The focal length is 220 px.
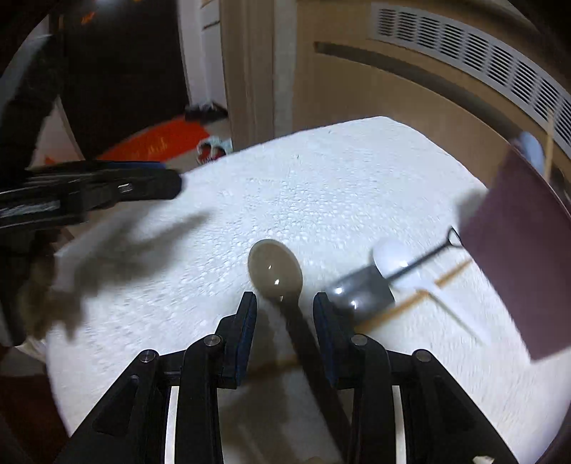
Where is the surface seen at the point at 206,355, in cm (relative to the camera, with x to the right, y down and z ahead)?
(-2.8, 4.1, 6.8)

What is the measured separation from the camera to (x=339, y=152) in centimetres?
22.2

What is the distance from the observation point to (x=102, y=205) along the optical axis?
0.081 meters

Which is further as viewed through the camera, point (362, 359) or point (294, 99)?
point (294, 99)

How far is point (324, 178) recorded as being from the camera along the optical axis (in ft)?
0.634

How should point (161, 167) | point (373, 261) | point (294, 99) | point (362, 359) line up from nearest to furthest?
point (362, 359) → point (161, 167) → point (373, 261) → point (294, 99)

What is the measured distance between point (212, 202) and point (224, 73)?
500mm

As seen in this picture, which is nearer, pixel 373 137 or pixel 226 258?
pixel 226 258

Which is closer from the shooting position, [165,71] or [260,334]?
[260,334]

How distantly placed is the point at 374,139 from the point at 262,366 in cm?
27.8

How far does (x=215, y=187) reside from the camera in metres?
0.186

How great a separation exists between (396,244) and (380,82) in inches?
12.09

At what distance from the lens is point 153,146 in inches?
47.17

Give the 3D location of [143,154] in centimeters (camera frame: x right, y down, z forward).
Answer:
(-92.5, -57.4, 114.6)

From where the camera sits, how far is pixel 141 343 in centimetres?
10.7

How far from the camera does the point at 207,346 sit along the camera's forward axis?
0.240 feet

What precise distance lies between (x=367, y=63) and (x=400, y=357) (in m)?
0.425

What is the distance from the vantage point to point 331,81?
1.168 ft

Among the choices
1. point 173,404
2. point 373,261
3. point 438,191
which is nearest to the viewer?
point 173,404

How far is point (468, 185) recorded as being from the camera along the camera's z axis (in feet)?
0.668

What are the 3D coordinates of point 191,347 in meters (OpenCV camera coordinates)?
(-0.035, 0.040, 0.071)

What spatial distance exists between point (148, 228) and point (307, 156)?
6.57 inches

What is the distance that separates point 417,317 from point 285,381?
92 millimetres
